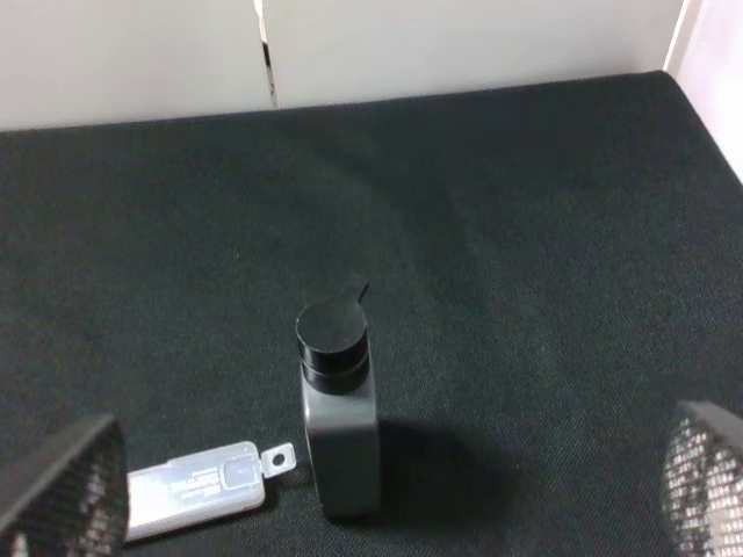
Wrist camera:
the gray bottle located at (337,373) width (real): 0.032 m.
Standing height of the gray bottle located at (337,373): 0.134 m.
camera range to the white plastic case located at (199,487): 0.382 m.
